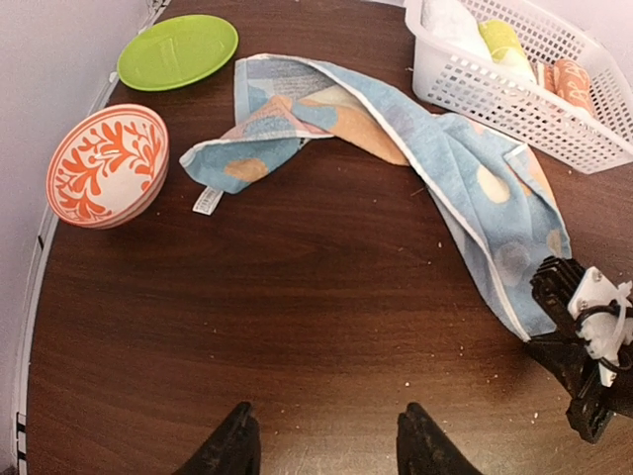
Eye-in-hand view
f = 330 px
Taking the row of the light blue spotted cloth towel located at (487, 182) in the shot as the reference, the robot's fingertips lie below it.
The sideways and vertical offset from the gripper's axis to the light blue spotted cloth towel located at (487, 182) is 15.6 centimetres right and 2.2 centimetres up.
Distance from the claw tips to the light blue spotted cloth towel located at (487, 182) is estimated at 28.4 centimetres.
